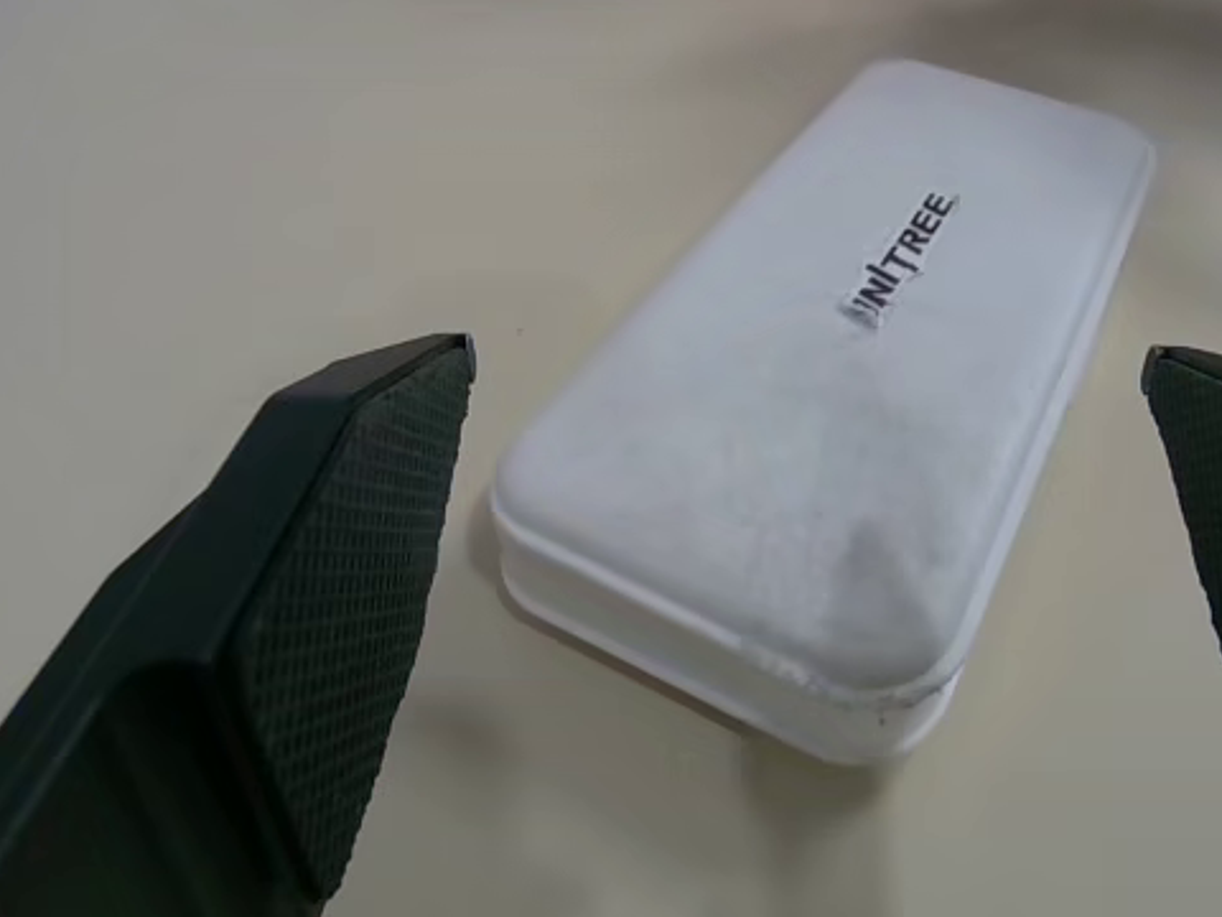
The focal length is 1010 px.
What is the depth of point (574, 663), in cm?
15.9
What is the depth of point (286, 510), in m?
0.065
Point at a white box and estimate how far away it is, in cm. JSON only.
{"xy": [767, 500], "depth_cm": 14.7}
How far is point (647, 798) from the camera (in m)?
0.143
